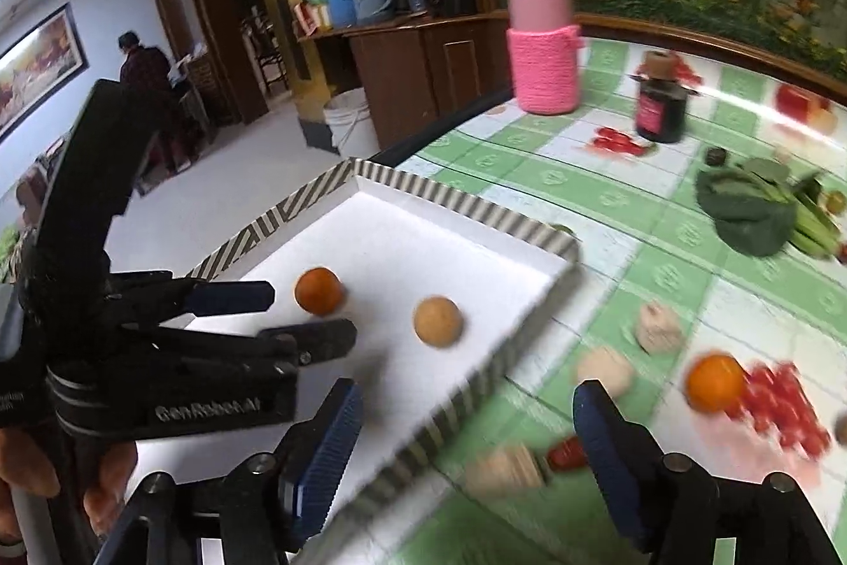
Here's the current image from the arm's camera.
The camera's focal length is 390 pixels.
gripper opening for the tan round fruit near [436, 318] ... 1.0 in
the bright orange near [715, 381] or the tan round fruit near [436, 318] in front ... The bright orange
